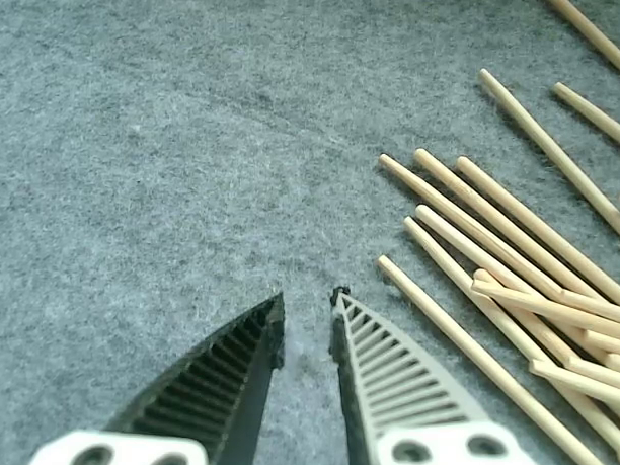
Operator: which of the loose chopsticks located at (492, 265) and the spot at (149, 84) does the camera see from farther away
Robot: the spot at (149, 84)
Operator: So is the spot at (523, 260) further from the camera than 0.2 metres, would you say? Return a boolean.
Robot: false
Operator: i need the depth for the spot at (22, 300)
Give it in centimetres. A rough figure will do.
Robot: 17 centimetres
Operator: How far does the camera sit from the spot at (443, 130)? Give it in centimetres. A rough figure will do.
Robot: 20 centimetres
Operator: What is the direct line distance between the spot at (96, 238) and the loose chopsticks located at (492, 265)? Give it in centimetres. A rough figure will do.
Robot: 15 centimetres
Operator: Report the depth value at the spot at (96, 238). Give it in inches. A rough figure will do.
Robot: 7 inches
